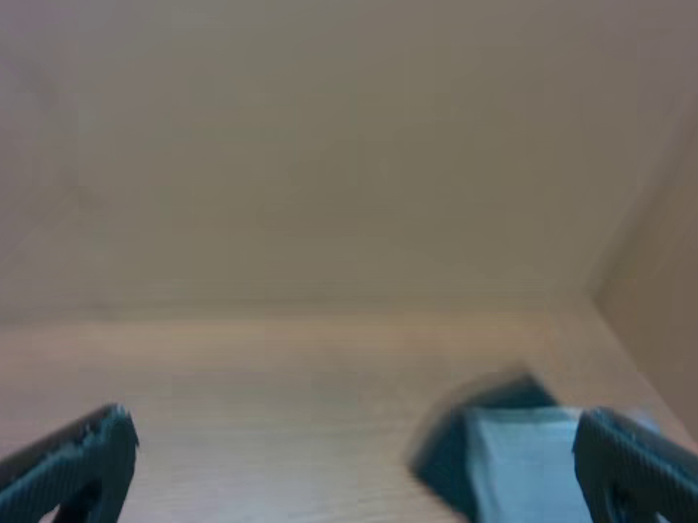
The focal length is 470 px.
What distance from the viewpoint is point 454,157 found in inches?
20.24

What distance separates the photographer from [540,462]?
47.8cm

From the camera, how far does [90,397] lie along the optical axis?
1.598ft

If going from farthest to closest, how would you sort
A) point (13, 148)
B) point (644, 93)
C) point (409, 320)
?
point (409, 320), point (644, 93), point (13, 148)

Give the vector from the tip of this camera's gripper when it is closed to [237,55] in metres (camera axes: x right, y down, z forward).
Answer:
(-0.097, -0.212, 0.311)

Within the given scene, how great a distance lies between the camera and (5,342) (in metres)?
0.525

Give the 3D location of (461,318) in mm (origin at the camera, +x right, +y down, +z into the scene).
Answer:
(152, 77, 634)

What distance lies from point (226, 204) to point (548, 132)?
35.9 cm

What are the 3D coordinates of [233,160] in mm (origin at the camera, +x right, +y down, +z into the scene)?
(-115, -101, 471)

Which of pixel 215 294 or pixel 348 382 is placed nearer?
pixel 348 382

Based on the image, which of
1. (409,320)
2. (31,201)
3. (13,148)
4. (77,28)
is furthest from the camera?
(409,320)

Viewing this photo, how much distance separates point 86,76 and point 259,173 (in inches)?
6.73

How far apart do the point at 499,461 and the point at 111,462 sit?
0.464 metres

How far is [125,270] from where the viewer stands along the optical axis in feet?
1.759

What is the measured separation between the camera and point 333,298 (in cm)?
62.6

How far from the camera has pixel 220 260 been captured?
0.551 metres

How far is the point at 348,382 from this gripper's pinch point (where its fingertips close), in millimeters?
453

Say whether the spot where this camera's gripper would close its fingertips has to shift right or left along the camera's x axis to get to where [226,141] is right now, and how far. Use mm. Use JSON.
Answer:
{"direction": "left", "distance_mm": 119}

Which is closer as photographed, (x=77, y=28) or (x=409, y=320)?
(x=77, y=28)

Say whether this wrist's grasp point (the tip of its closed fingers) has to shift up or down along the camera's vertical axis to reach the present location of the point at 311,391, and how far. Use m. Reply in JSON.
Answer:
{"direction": "down", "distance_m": 0.109}

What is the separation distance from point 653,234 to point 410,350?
1.123 feet

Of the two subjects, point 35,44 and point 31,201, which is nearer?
point 35,44

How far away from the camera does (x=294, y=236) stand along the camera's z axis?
1.796 feet

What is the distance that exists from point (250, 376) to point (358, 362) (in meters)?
0.125

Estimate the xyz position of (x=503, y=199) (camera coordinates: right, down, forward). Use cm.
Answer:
(18.7, -7.4, 56.6)

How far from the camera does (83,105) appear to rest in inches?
16.10

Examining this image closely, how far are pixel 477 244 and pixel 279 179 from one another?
27.2 centimetres
